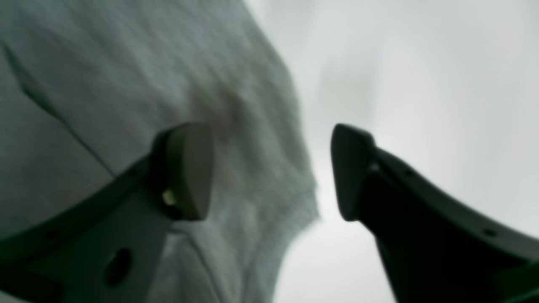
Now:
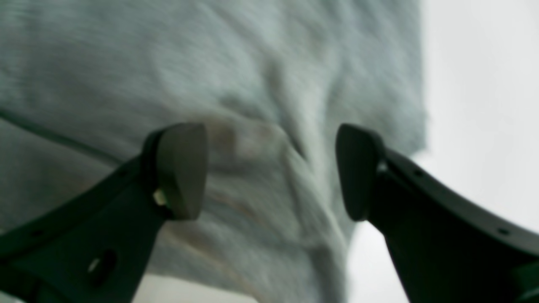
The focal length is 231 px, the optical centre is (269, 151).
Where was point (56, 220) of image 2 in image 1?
on the gripper
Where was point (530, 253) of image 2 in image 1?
on the gripper
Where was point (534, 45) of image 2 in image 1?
[421, 55]
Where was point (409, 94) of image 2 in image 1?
[301, 120]
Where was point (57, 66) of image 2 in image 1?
out of view
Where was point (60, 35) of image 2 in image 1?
out of view
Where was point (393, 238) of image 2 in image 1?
on the gripper
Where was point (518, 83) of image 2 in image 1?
[407, 95]
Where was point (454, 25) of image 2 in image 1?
[339, 48]
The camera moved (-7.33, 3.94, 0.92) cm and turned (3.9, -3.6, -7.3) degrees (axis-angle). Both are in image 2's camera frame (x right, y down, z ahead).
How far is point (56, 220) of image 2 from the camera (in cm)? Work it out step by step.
Same point in image 1: it moves with the camera, so can't triangulate
Depth by eye ≈ 5.4 cm
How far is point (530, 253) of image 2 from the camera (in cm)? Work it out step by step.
Same point in image 1: it moves with the camera, so can't triangulate
Depth by eye ≈ 4.2 cm
